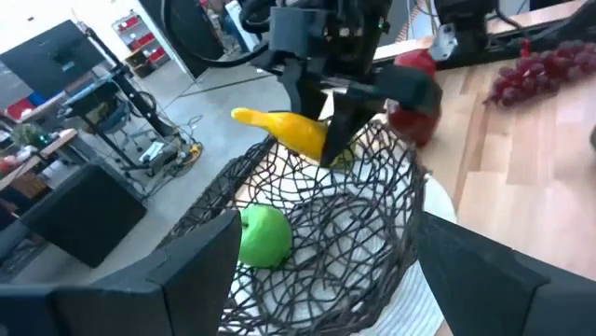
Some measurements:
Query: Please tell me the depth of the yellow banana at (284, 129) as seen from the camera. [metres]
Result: 0.27
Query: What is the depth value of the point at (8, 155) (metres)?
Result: 2.39
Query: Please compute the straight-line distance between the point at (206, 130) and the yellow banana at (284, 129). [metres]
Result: 3.46
